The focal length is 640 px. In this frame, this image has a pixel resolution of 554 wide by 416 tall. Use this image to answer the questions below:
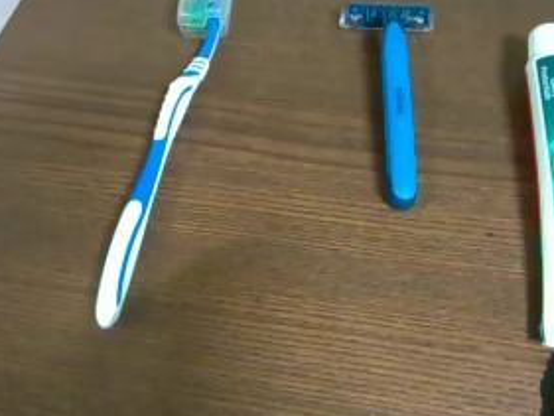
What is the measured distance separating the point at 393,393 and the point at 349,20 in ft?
0.58

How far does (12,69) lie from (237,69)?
4.27 inches

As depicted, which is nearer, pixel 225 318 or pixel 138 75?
pixel 225 318

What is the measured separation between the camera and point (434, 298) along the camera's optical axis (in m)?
0.23

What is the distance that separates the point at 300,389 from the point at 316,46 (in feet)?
0.54

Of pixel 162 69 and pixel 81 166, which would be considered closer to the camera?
pixel 81 166

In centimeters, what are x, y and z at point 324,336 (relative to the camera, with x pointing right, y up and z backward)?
(1.5, -4.3, -22.6)

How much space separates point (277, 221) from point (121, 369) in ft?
0.26

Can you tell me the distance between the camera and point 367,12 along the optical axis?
0.31 m

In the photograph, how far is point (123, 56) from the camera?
30.0cm

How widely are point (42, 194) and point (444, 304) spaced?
16.0 centimetres

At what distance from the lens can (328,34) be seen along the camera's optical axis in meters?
0.31

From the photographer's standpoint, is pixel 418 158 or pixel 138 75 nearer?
pixel 418 158

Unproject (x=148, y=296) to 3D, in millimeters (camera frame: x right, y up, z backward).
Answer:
(-47, -32, -231)

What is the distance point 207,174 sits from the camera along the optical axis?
0.861ft

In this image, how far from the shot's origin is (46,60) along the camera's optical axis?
297 millimetres

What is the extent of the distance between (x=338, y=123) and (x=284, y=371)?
0.11m

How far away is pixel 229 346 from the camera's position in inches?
8.75

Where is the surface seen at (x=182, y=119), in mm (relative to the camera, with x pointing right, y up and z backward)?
(-42, 39, -275)

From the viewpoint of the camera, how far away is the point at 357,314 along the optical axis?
9.08 inches

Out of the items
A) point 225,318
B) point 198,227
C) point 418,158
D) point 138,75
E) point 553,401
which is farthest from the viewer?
point 138,75

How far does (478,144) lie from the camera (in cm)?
27.6

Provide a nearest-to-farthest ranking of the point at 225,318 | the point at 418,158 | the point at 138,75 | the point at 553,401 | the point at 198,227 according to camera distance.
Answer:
the point at 553,401
the point at 225,318
the point at 198,227
the point at 418,158
the point at 138,75
